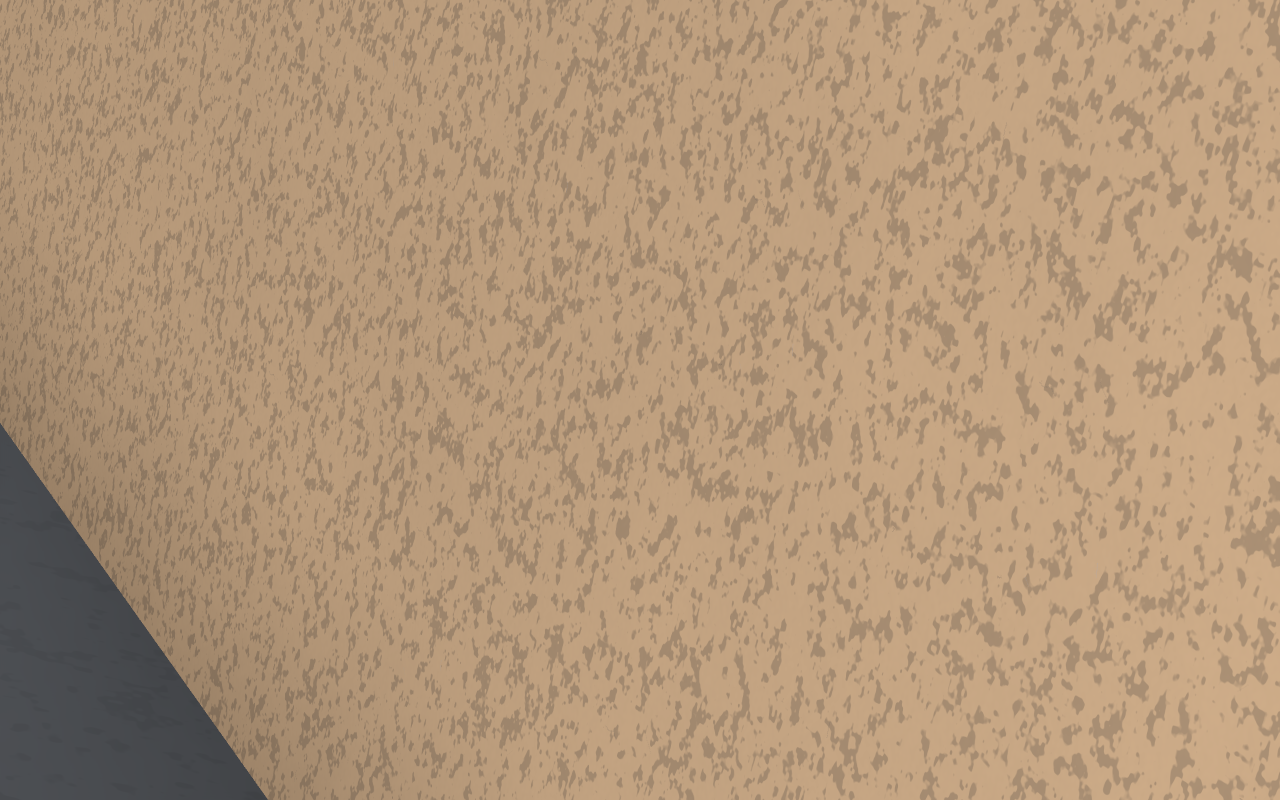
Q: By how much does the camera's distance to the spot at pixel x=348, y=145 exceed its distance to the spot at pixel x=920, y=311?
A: 12.9 centimetres
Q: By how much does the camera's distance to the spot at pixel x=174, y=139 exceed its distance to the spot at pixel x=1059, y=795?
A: 22.0 centimetres
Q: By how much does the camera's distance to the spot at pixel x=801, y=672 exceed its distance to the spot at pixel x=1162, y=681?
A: 5.0 centimetres
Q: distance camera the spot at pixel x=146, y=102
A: 51.8 centimetres
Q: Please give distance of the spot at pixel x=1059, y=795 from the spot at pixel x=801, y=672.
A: 4.5 centimetres
